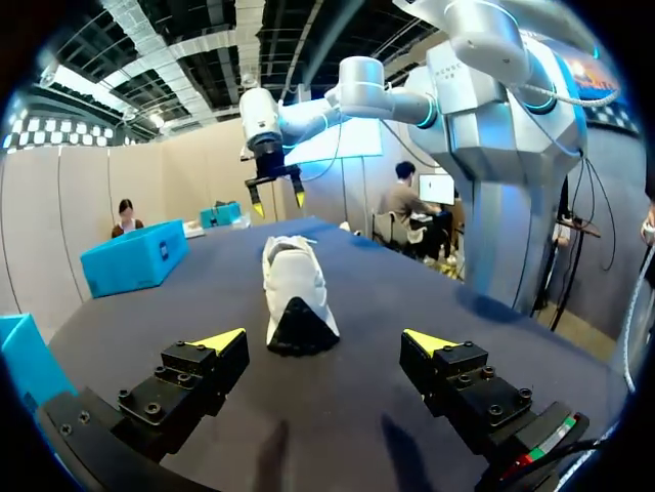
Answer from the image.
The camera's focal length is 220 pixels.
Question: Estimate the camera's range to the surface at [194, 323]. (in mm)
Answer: That's 302 mm.

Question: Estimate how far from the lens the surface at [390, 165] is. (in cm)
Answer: About 230.0 cm from the camera.

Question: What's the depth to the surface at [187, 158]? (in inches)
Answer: 82.1 in from the camera.

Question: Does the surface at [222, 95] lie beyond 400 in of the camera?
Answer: No

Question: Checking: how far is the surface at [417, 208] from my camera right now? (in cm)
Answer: Close to 210.9 cm.

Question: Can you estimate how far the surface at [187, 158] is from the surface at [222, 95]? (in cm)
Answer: ~365.2 cm

